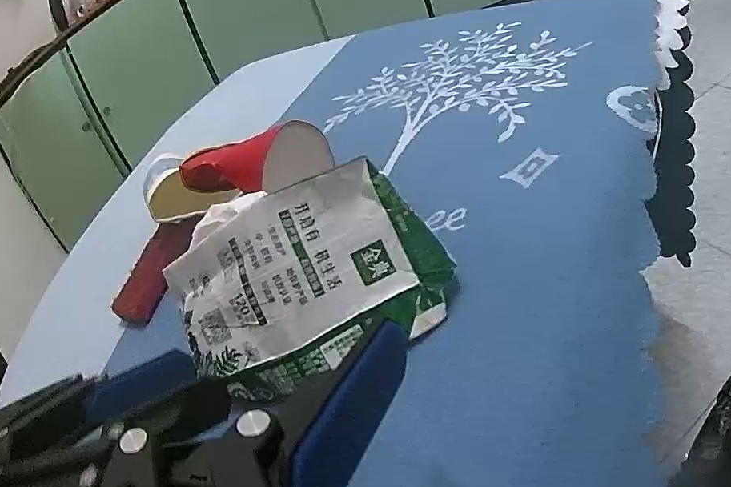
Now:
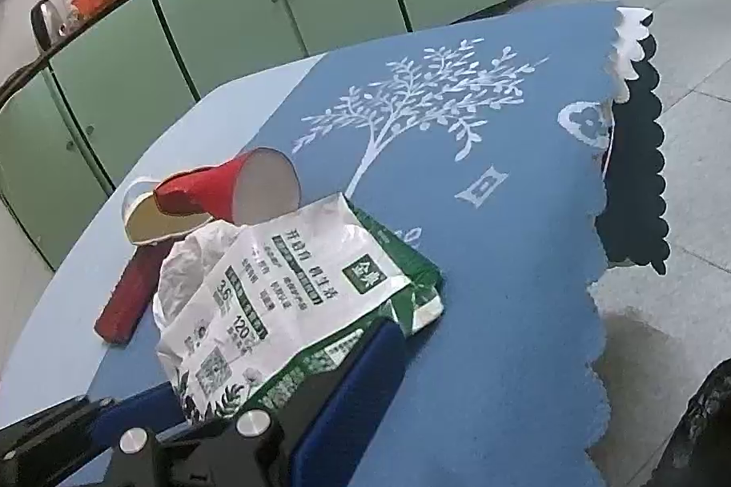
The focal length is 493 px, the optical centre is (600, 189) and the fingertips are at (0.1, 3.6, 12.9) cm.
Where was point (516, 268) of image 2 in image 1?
[571, 251]
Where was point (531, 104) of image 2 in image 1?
[575, 87]
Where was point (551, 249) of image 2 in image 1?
[604, 232]
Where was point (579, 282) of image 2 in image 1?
[633, 266]
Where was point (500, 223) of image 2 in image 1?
[547, 205]
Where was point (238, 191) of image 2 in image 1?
[269, 165]
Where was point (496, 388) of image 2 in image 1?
[553, 373]
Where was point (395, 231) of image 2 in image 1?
[428, 214]
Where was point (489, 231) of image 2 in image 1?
[537, 213]
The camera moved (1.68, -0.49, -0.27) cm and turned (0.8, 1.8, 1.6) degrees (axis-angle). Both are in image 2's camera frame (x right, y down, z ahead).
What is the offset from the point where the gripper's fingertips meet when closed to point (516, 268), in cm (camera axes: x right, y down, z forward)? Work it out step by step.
Same point in image 1: (571, 251)
Lens distortion: small
Corrected for the turn = (571, 251) rotated by (-0.8, -1.8, -1.6) degrees = (557, 259)
Disparity in x = 557 − 516 = 41 px
Pixels from centre = 557 − 600 = -43 px
Depth = (focal length × move right − pixels from centre × move ahead) / disparity = (493 × 1.68 − (-43) × (-0.27)) / 41 = (828.24 − 11.61) / 41 = 816.63 / 41 = 19.9 cm
Right of the camera = (x − centre x) × depth / focal length = (516 − 600) × 19.9 / 493 = -3.4 cm
Down from the camera = (y − centre y) × depth / focal length = (268 − 189) × 19.9 / 493 = 3.2 cm
Offset = (right, down, depth) − fingertips = (-3.4, 3.2, 19.9) − (0.1, 3.6, 12.9) = (-3.5, -0.4, 7.0) cm
If I closed now, would that point be between the fingertips? no
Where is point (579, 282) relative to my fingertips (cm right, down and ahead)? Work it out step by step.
Same point in image 1: (633, 266)
Lens distortion: small
Corrected for the turn = (633, 266) rotated by (-0.8, -1.8, -1.6) degrees = (620, 272)
Disparity in x = 620 − 579 = 41 px
Pixels from centre = 620 − 600 = 20 px
Depth = (focal length × move right − pixels from centre × move ahead) / disparity = (493 × 1.68 − 20 × (-0.27)) / 41 = (828.24 − (-5.4)) / 41 = 833.64 / 41 = 20.3 cm
Right of the camera = (x − centre x) × depth / focal length = (579 − 600) × 20.3 / 493 = -0.9 cm
Down from the camera = (y − centre y) × depth / focal length = (282 − 189) × 20.3 / 493 = 3.8 cm
Offset = (right, down, depth) − fingertips = (-0.9, 3.8, 20.3) − (0.1, 3.6, 12.9) = (-1.0, 0.2, 7.4) cm
If I closed now, would that point be between the fingertips? no
